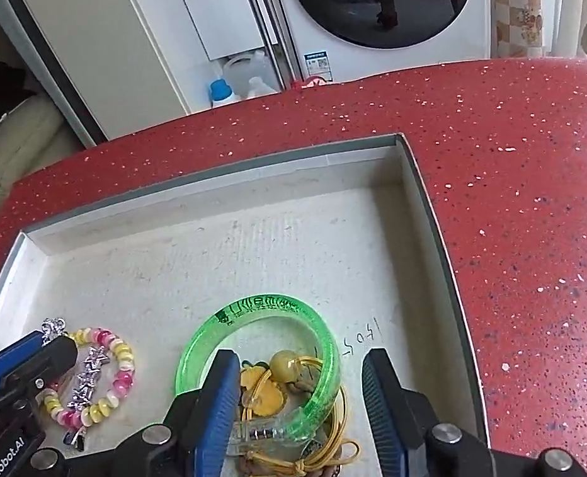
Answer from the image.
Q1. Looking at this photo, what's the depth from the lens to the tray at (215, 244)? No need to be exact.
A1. roughly 9 inches

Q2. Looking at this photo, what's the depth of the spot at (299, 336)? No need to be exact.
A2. roughly 7 inches

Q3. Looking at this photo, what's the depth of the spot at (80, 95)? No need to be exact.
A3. roughly 33 inches

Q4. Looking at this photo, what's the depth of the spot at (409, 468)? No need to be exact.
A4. roughly 3 inches

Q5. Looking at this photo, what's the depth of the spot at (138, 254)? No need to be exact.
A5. roughly 10 inches

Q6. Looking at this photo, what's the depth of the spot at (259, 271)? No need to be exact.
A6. roughly 8 inches

